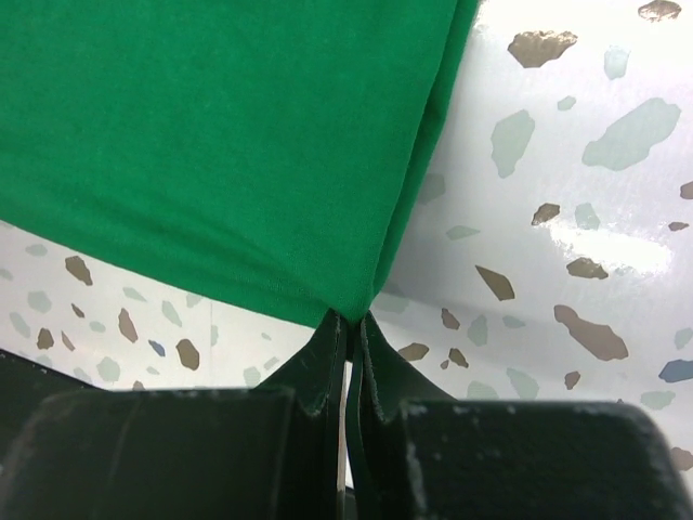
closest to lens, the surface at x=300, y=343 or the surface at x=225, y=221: surface at x=225, y=221
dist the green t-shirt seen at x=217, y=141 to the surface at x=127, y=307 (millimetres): 122
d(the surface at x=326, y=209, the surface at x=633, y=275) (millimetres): 109
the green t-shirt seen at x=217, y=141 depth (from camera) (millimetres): 162
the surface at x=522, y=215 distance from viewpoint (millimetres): 151
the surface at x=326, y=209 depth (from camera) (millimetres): 149
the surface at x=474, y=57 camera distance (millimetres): 139
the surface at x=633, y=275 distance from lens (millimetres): 147
